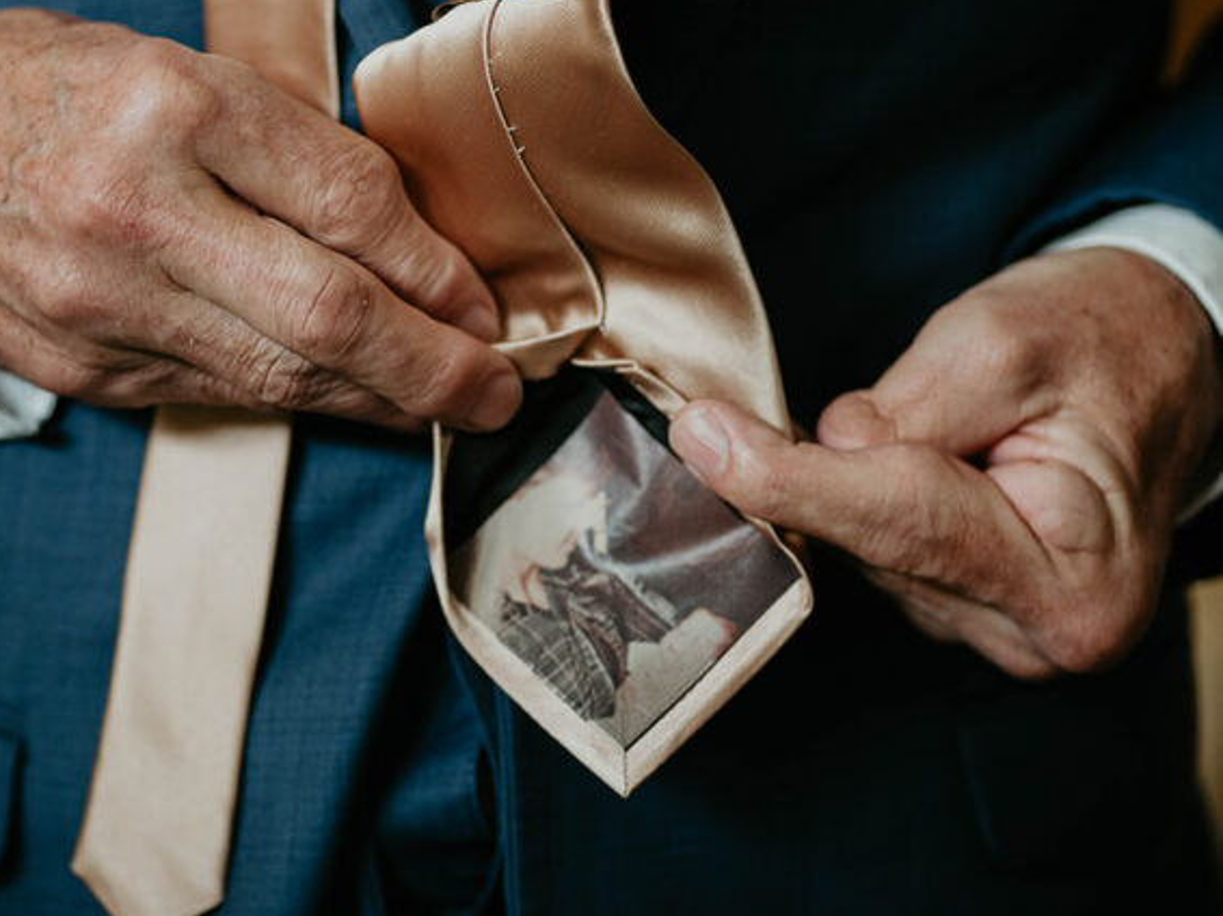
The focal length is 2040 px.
Input: Determine the physical width of the small photograph inside tie @ (608, 560).
Output: Width-wise, the small photograph inside tie @ (608, 560) comes in at 2.3 inches.
Input: Guess how far the small photograph inside tie @ (608, 560) is from the lens.
Output: The small photograph inside tie @ (608, 560) appears at a camera distance of 17.2 inches.
